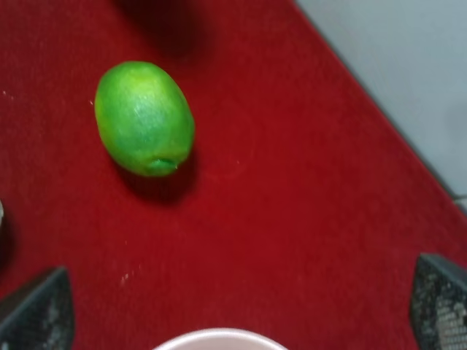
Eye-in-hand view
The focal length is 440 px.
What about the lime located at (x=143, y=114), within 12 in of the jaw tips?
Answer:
Yes.
